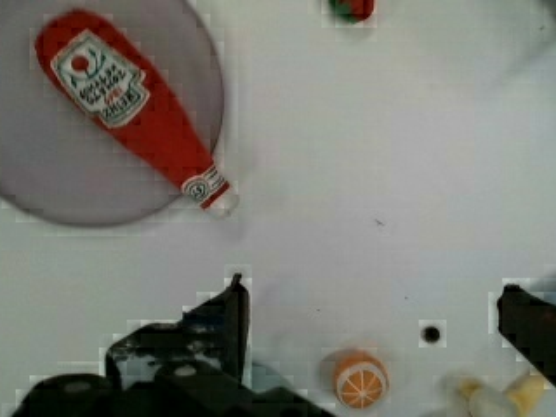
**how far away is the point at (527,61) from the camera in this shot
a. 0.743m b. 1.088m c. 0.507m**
c

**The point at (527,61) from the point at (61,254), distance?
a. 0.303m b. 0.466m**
b

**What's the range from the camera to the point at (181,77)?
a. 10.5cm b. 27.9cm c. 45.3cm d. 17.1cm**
c

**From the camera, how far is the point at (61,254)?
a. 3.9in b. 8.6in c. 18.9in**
c

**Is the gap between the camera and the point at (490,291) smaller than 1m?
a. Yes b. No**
a

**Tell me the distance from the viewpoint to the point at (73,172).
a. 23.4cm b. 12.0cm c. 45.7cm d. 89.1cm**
c

